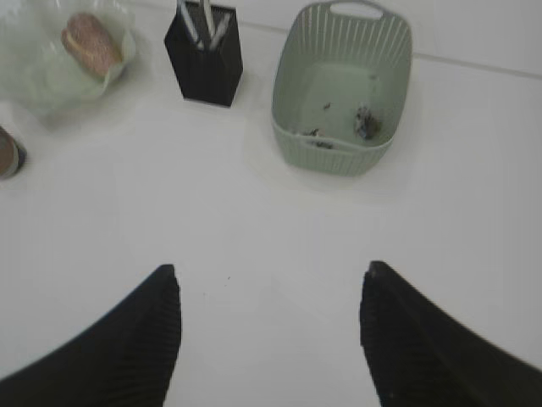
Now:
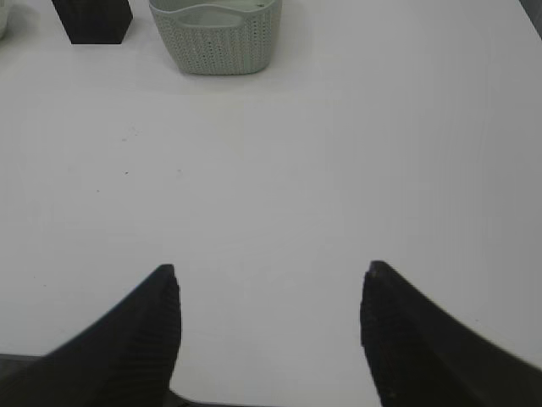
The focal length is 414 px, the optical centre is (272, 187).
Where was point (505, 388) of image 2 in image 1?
on the gripper
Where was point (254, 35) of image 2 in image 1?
[366, 161]
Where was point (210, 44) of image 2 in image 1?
[320, 158]
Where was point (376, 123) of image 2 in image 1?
[465, 269]
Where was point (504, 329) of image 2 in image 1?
out of view
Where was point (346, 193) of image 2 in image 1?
hidden
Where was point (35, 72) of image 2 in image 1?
[150, 130]
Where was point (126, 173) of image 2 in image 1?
[227, 275]
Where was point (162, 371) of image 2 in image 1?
on the gripper
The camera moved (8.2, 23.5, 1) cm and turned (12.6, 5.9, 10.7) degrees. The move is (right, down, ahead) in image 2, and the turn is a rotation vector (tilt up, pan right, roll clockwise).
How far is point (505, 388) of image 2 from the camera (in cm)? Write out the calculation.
In image 1: it moves with the camera, so can't triangulate
Depth: about 6.2 cm
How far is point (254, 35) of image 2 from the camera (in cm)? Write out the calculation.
In image 1: (366, 161)
Lens distortion: small
Without the rotation = (366, 161) rotated by (-12.6, -5.9, -10.7) degrees = (325, 239)
Shift in y = 239 - 35 = 204 px
Pixels from centre = 239 - 187 = 52 px
Depth = (focal length * move down - pixels from centre * move ahead) / shift = (414 * 23.5 - 52 * 1) / 204 = (9729 - 52) / 204 = 9677 / 204 = 47.4 cm
